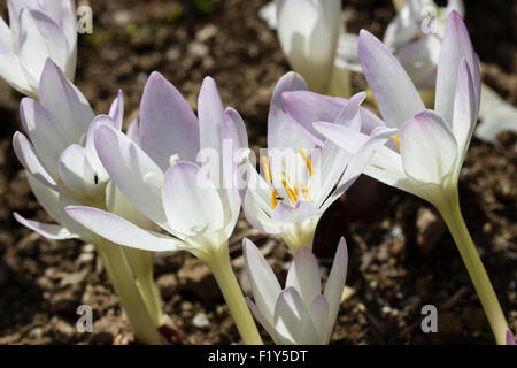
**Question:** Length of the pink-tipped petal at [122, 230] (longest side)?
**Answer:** Roughly 45 mm.

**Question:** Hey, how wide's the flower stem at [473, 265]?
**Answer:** Roughly 6 mm.

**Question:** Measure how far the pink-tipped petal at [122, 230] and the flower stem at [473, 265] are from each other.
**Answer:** Roughly 134 mm.

